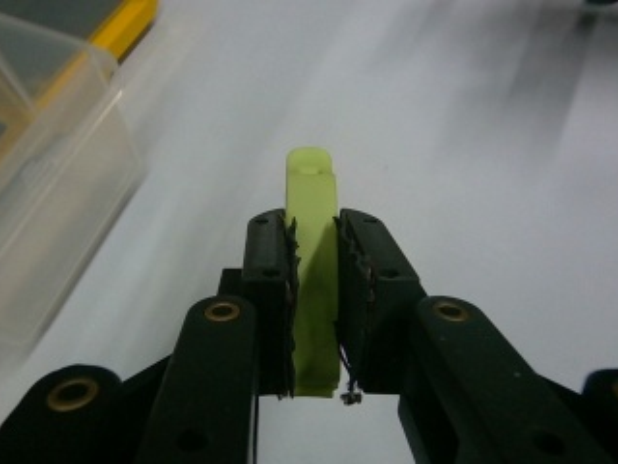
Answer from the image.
1. How far off is the spot at pixel (134, 316) from the spot at pixel (53, 211) in inches?
2.9 inches.
2. Find a lime-green block. Give the pixel, then the depth in inches. (Use "can't see it" if it's out of view.)
(311, 269), 3.5 inches
